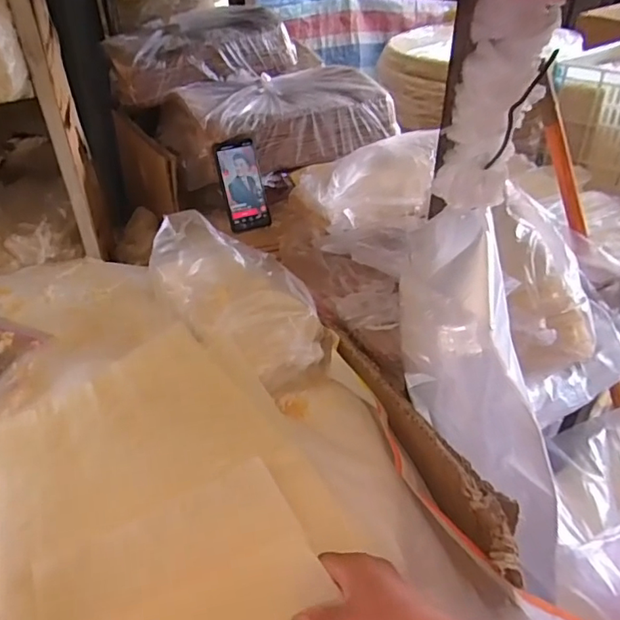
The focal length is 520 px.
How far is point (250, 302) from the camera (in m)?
0.657
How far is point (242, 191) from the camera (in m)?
0.919
